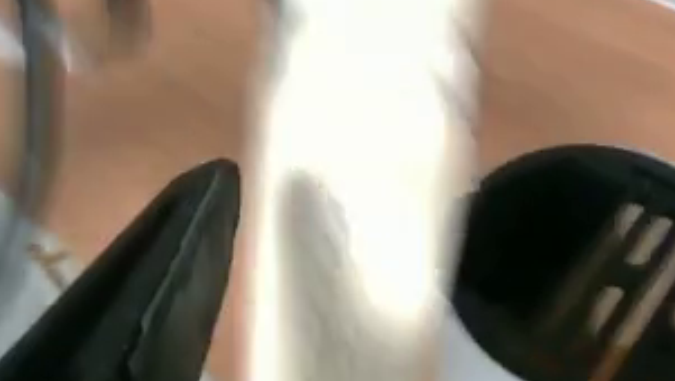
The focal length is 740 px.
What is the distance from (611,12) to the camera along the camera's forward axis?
0.78 metres

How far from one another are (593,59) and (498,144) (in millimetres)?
176

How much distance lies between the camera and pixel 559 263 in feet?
1.09

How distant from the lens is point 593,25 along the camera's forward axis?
0.79m

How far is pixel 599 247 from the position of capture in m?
0.33

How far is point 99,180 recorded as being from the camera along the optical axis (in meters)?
0.70

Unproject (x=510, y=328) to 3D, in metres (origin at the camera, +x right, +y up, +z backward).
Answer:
(0.075, -0.060, -0.312)

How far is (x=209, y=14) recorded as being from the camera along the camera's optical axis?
2.924 ft

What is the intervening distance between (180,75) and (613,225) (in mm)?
577

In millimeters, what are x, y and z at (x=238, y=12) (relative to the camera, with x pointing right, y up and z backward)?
(-111, 207, -889)

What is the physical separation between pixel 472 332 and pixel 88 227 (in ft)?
1.43

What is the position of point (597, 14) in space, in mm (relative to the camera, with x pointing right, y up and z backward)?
(289, 198, -788)

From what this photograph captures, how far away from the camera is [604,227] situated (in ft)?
1.09

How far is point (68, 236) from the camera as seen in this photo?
25.77 inches

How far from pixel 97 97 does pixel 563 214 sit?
58.1 cm

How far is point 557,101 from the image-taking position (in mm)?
708
